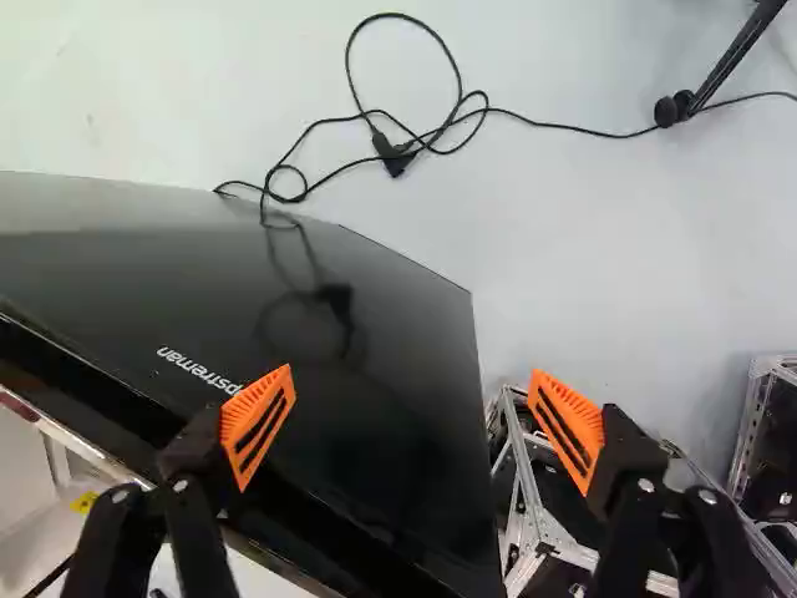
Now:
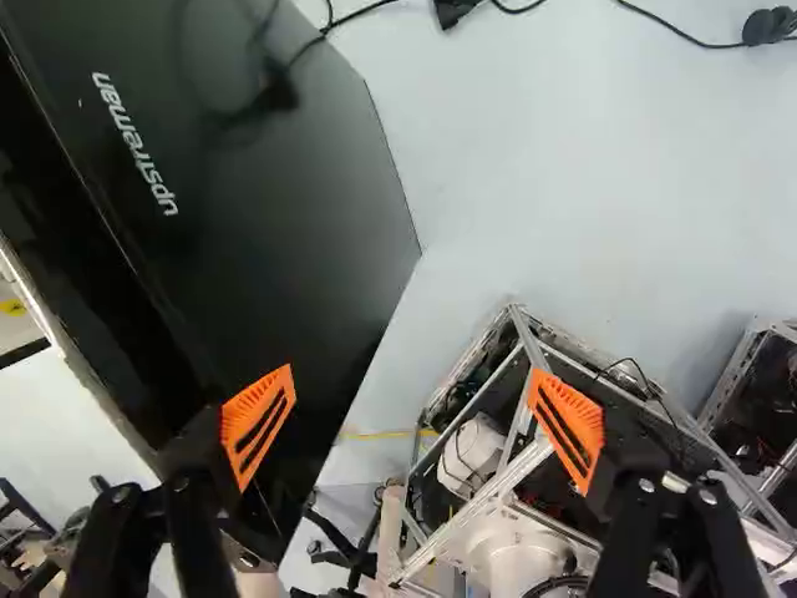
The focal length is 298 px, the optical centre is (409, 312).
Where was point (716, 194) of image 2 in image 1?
[675, 255]
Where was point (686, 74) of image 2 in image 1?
[612, 164]
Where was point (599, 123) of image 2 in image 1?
[544, 220]
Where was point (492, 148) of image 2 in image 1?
[456, 256]
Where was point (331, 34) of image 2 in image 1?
[309, 195]
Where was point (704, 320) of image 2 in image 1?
[705, 370]
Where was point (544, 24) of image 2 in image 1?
[476, 155]
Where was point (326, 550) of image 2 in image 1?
out of view
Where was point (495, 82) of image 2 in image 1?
[446, 206]
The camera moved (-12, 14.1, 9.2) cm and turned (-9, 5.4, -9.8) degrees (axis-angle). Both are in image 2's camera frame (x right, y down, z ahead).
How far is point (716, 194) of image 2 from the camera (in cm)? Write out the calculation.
In image 1: (675, 255)
Lens distortion: too large to triangulate
Estimated depth ≈ 74.4 cm
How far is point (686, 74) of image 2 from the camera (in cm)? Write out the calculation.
In image 1: (612, 164)
Lens distortion: too large to triangulate
Estimated depth ≈ 66.0 cm
